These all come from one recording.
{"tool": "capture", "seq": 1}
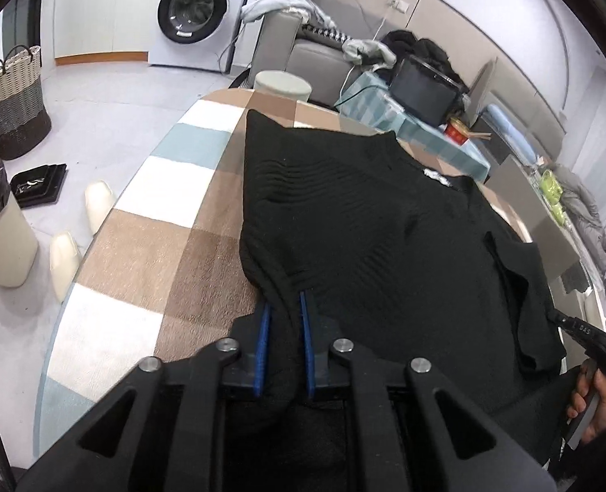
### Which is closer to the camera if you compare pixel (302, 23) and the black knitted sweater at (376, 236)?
the black knitted sweater at (376, 236)

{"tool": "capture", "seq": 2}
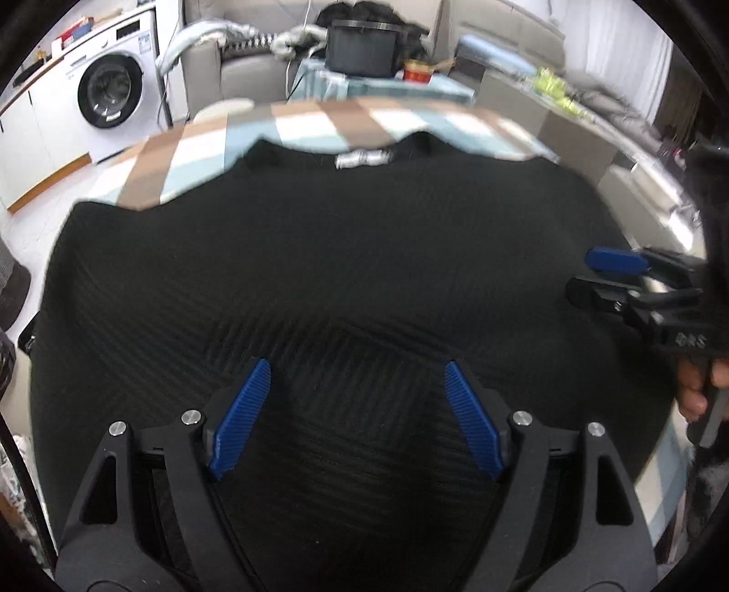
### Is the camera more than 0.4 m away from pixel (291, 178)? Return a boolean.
false

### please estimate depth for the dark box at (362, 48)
about 0.736 m

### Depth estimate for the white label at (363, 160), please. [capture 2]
about 0.272 m

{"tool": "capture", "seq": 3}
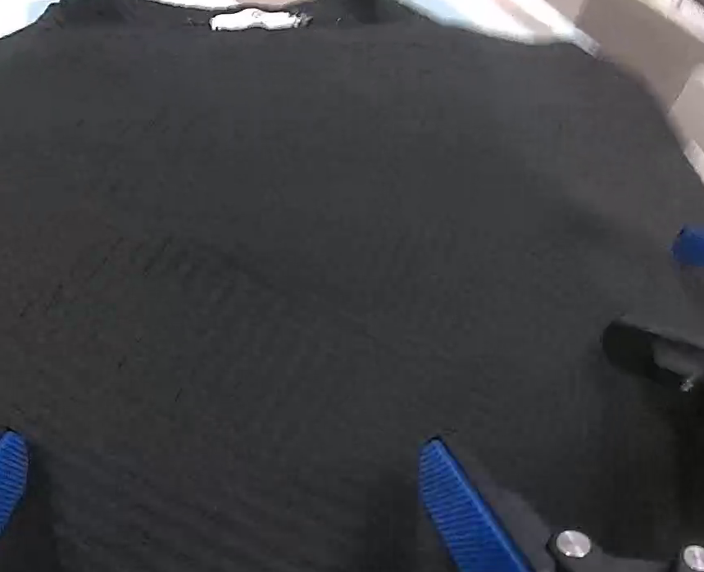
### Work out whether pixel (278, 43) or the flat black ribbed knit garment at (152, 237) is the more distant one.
pixel (278, 43)

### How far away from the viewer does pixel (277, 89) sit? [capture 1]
about 1.059 m

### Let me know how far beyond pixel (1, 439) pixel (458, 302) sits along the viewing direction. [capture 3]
about 0.090 m

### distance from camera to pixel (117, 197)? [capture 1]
about 0.700 m

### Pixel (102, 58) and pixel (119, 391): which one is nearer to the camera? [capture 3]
pixel (119, 391)

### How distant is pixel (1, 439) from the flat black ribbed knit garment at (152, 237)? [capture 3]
about 0.085 m

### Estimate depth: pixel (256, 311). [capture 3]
about 0.150 m

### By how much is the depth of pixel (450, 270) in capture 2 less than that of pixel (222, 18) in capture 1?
0.900 m

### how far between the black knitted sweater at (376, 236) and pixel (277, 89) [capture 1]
about 1.146 m

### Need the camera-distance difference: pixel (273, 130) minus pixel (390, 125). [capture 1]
about -0.630 m

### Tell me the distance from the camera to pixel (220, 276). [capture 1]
about 0.164 m

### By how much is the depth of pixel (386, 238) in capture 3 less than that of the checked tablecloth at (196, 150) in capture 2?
0.110 m

